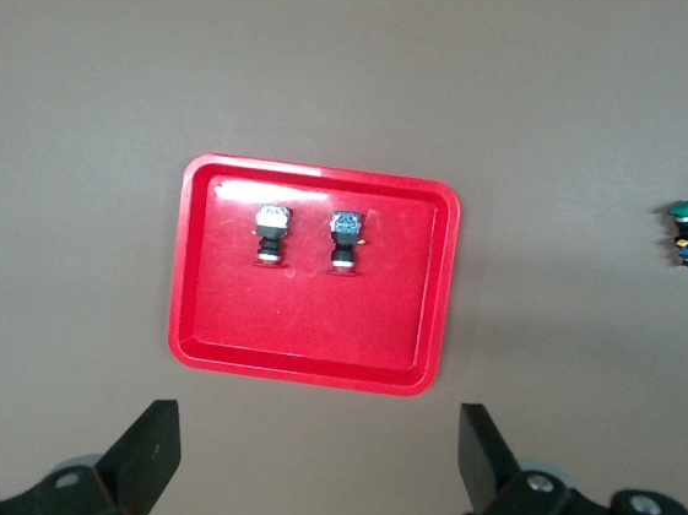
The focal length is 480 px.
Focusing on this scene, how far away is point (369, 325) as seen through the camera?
60.8 cm

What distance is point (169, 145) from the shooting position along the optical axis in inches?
23.38

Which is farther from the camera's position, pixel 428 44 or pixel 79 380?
pixel 79 380

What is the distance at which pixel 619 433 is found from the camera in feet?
2.005

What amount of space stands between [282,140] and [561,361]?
0.451 meters

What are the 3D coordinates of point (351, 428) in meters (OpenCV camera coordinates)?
(0.010, 0.223, 0.622)

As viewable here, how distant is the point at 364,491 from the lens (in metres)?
0.630

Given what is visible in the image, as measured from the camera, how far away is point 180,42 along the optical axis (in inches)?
22.86

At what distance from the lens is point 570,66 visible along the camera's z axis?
569 millimetres

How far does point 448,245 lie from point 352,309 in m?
0.144

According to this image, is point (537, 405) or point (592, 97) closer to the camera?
point (592, 97)

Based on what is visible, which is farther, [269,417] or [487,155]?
[269,417]

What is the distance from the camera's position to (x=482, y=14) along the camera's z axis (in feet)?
1.856

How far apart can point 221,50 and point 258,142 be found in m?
0.120

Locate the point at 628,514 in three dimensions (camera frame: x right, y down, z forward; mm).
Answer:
(57, 51, 94)

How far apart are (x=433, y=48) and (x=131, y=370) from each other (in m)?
0.561

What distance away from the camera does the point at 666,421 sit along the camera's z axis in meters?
0.608

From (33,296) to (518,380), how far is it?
2.089 ft

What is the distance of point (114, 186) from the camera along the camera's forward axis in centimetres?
60.1

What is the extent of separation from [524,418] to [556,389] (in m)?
0.056

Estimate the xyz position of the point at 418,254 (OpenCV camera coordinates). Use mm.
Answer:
(94, -4, 597)
